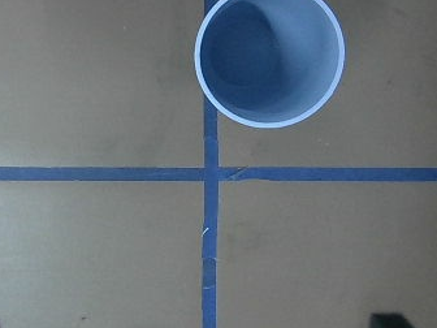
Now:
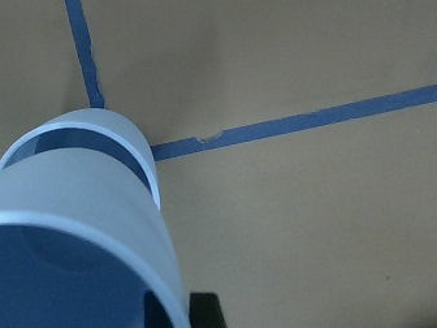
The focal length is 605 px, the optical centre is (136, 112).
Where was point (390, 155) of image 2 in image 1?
[102, 216]
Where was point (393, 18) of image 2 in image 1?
[122, 107]
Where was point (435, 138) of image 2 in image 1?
[139, 210]
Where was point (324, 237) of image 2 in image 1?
[39, 272]
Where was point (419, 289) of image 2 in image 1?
out of view
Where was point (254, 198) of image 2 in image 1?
out of view
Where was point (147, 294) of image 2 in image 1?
on the gripper
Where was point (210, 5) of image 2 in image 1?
out of view
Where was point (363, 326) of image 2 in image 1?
out of view
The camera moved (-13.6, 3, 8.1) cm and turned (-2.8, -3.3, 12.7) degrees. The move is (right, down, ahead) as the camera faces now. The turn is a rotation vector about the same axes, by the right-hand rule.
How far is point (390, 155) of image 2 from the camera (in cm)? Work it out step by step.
Same point in image 1: (102, 216)
Lens distortion: small
Without the rotation = (102, 216) rotated by (2.8, 3.3, -12.7) degrees = (157, 187)
Shift in x = 157 - 390 = -233 px
Pixels from centre = 157 - 136 = 21 px
Depth = (focal length * move right - pixels from centre * move ahead) / shift = (605 * (-13.6) - 21 * 8.1) / (-233) = (-8228 - 170.1) / (-233) = -8398.1 / (-233) = 36.0 cm
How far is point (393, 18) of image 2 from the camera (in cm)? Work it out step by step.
Same point in image 1: (122, 107)
Lens distortion: small
Without the rotation = (122, 107) rotated by (2.8, 3.3, -12.7) degrees = (153, 77)
Shift in x = 153 - 393 = -240 px
Pixels from centre = 153 - 136 = 17 px
Depth = (focal length * move right - pixels from centre * move ahead) / shift = (605 * (-13.6) - 17 * 8.1) / (-240) = (-8228 - 137.7) / (-240) = -8365.7 / (-240) = 34.9 cm
